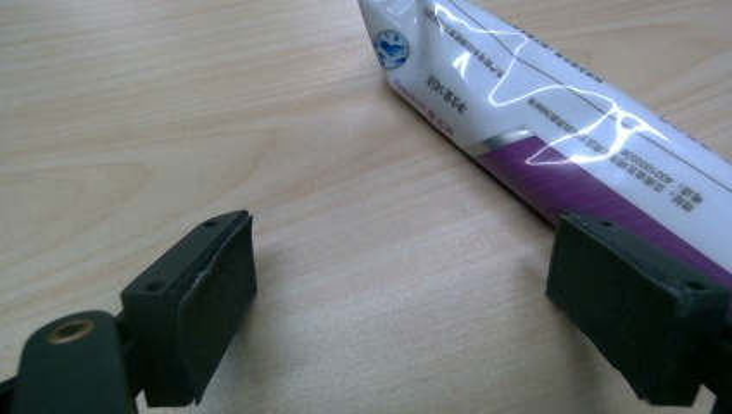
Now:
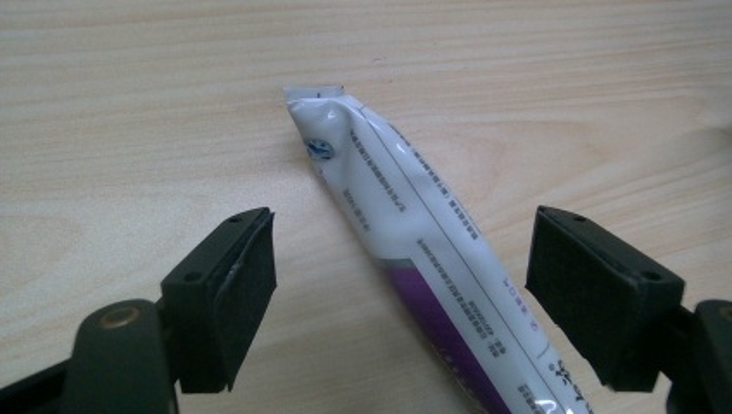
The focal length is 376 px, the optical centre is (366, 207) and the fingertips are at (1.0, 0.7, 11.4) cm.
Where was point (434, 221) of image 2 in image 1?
[542, 74]
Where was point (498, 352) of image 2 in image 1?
[690, 203]
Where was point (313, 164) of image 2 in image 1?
[388, 79]
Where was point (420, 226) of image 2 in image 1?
[527, 84]
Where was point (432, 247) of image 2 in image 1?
[549, 103]
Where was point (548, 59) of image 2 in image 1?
out of view
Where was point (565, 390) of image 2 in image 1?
out of view
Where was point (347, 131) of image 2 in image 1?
[421, 11]
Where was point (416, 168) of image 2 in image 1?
[506, 29]
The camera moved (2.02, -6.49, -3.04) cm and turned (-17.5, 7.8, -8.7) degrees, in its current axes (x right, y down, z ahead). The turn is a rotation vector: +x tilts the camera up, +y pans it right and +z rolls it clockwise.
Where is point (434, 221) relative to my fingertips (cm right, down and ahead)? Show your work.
In image 1: (542, 74)
Lens distortion: small
Corrected for the turn = (542, 74) rotated by (17.5, -7.8, 8.7) degrees = (534, -32)
Shift in y = -32 - 221 = -253 px
Pixels from centre = -32 - 207 = -239 px
Depth = (focal length * move down - pixels from centre * move ahead) / shift = (376 * (-6.49) - (-239) * (-3.04)) / (-253) = (-2440.24 - 726.56) / (-253) = -3166.8 / (-253) = 12.5 cm
Right of the camera = (x - centre x) * depth / focal length = (434 - 366) * 12.5 / 376 = 2.3 cm
Down from the camera = (y - centre y) * depth / focal length = (221 - 207) * 12.5 / 376 = 0.5 cm
From the fingertips = (right, down, depth) - fingertips = (2.3, 0.5, 12.5) - (1.0, 0.7, 11.4) = (1.3, -0.2, 1.1) cm
If I closed now, would that point be between the fingertips? maybe
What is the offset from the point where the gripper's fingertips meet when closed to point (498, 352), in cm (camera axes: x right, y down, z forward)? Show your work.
In image 1: (690, 203)
Lens distortion: small
Corrected for the turn = (690, 203) rotated by (17.5, -7.8, 8.7) degrees = (623, 134)
Shift in y = 134 - 352 = -218 px
Pixels from centre = 134 - 207 = -73 px
Depth = (focal length * move down - pixels from centre * move ahead) / shift = (376 * (-6.49) - (-73) * (-3.04)) / (-218) = (-2440.24 - 221.92) / (-218) = -2662.16 / (-218) = 12.2 cm
Right of the camera = (x - centre x) * depth / focal length = (498 - 366) * 12.2 / 376 = 4.3 cm
Down from the camera = (y - centre y) * depth / focal length = (352 - 207) * 12.2 / 376 = 4.7 cm
From the fingertips = (right, down, depth) - fingertips = (4.3, 4.7, 12.2) - (1.0, 0.7, 11.4) = (3.3, 4.0, 0.8) cm
If I closed now, would that point be between the fingertips? no
